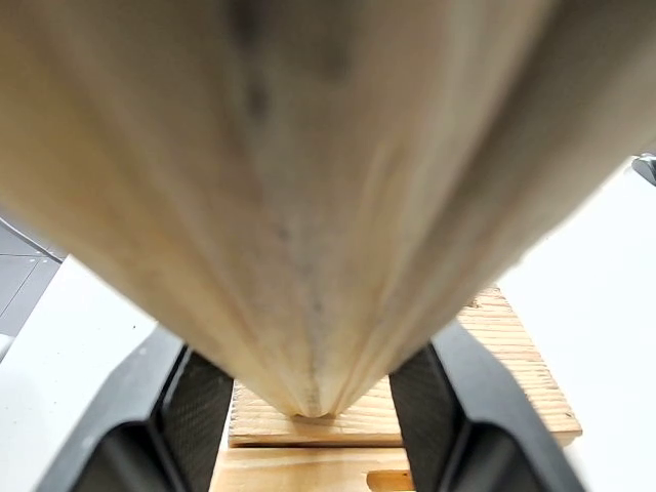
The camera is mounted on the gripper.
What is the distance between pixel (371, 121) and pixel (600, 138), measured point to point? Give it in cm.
2.8 centimetres

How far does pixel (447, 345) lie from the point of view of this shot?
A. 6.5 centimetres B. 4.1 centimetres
A

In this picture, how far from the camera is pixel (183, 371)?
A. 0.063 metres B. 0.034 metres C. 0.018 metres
A

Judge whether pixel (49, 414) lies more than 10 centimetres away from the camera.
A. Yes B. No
A

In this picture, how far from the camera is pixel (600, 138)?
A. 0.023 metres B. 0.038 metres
B

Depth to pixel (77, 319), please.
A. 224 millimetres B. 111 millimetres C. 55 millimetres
A

